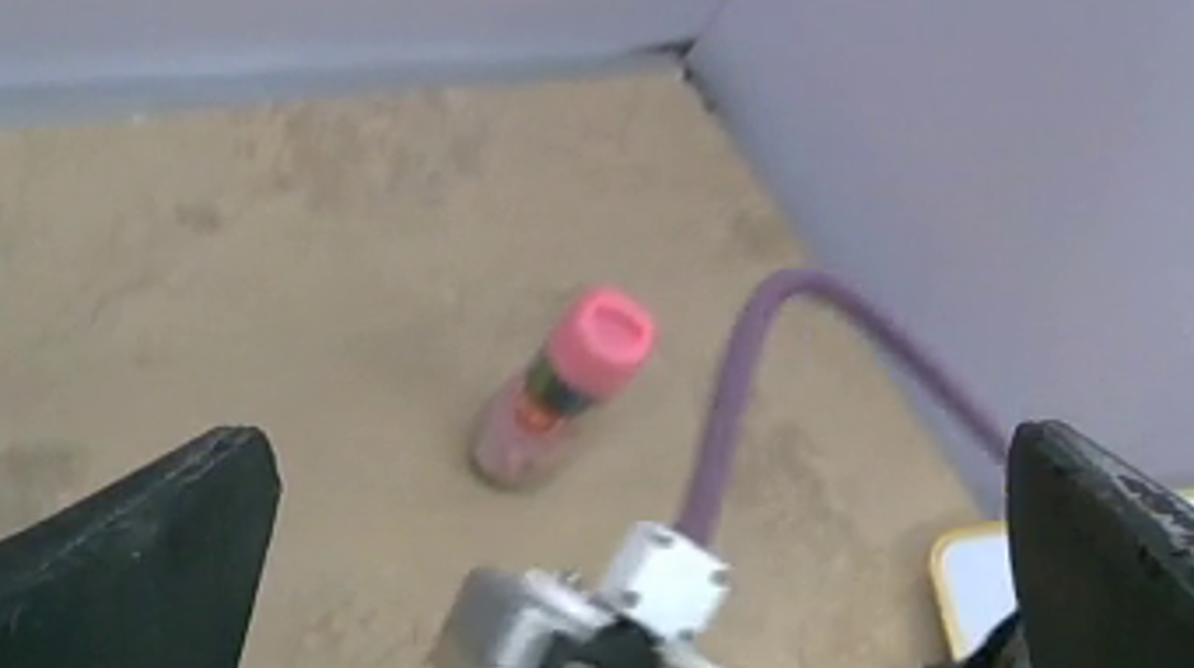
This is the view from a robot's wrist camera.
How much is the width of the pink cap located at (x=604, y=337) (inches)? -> Best guess: 1.6 inches.
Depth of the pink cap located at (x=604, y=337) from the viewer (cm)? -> Roughly 61.9 centimeters.
